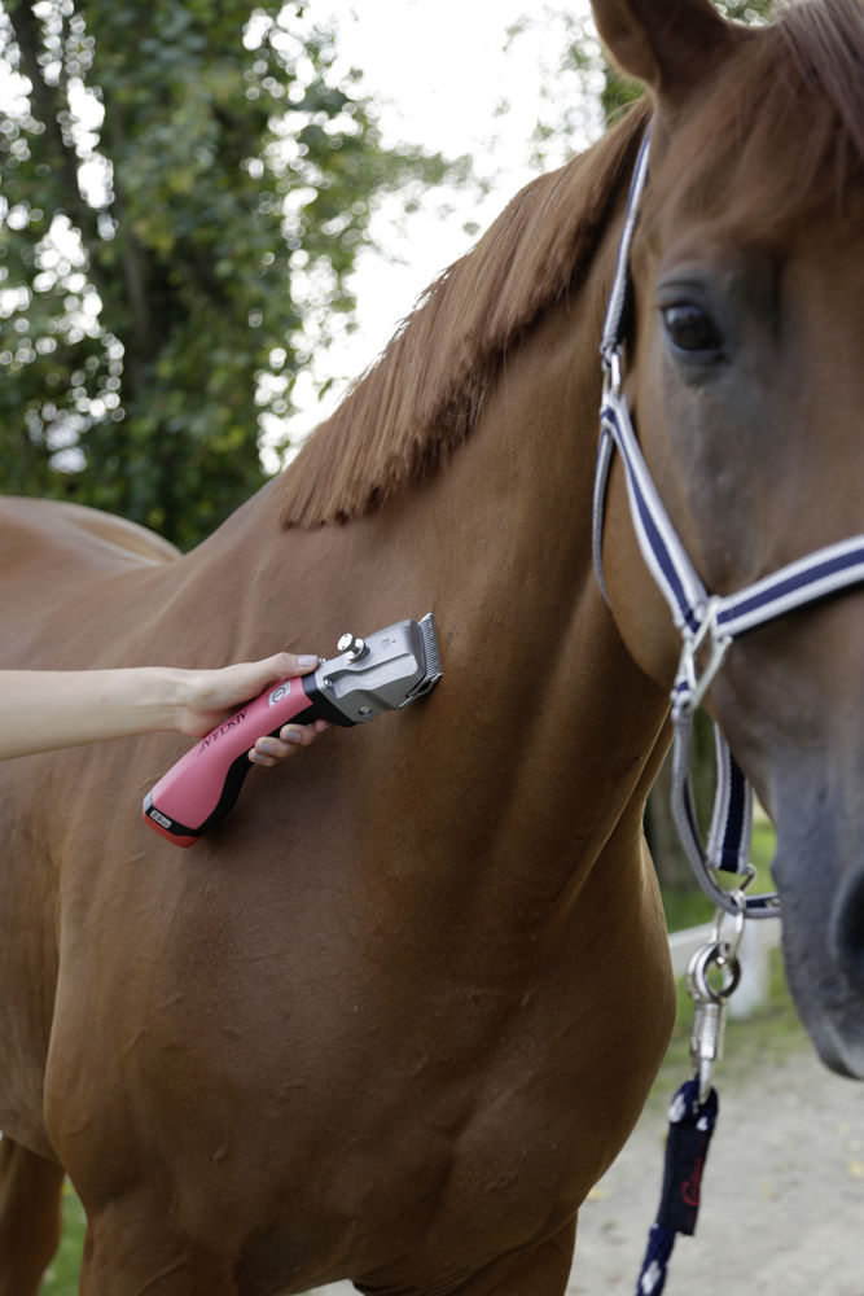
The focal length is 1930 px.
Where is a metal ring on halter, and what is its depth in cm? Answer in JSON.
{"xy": [689, 664], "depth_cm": 144.9}
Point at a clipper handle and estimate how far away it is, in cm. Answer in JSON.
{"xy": [223, 763], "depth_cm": 174.3}
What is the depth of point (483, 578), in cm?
169.3
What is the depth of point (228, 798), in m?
1.76
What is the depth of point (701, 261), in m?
1.42
